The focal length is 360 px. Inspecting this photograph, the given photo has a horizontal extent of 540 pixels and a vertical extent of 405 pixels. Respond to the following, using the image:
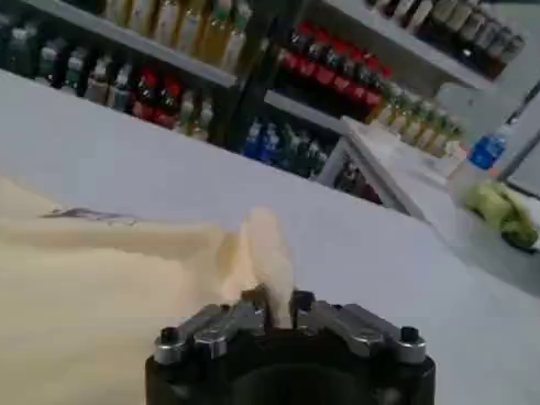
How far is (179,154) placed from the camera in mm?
450

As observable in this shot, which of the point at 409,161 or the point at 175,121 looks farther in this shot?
the point at 175,121

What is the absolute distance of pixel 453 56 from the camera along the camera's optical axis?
1.40 metres

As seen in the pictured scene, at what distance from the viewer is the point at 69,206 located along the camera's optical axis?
0.956ft

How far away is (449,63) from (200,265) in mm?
1399

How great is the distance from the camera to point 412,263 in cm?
51.7

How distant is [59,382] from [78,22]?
1119 millimetres

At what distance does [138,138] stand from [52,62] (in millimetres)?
892

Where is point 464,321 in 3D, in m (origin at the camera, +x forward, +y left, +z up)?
(0.450, -0.238, -0.146)

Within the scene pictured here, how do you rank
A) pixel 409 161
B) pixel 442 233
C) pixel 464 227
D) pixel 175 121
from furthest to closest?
pixel 175 121 > pixel 409 161 > pixel 464 227 > pixel 442 233

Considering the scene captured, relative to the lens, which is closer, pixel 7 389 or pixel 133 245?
pixel 7 389

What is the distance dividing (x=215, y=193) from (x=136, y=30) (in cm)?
91.0

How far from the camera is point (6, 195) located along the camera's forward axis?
0.871 ft

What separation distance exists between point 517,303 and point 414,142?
1027 millimetres

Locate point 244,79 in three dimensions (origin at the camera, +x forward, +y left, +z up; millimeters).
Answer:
(1160, 82, 391)

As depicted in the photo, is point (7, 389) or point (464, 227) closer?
point (7, 389)

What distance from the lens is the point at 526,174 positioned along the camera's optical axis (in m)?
2.48

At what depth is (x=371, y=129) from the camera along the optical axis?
110.7 cm

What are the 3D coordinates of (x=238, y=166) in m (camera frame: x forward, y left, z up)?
(0.503, 0.045, 0.049)

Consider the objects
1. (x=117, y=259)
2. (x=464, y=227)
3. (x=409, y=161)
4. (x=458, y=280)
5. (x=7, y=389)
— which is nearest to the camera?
(x=7, y=389)

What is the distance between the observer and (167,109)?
1.23 m

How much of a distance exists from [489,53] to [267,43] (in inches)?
35.26

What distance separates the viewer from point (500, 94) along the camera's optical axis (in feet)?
4.86
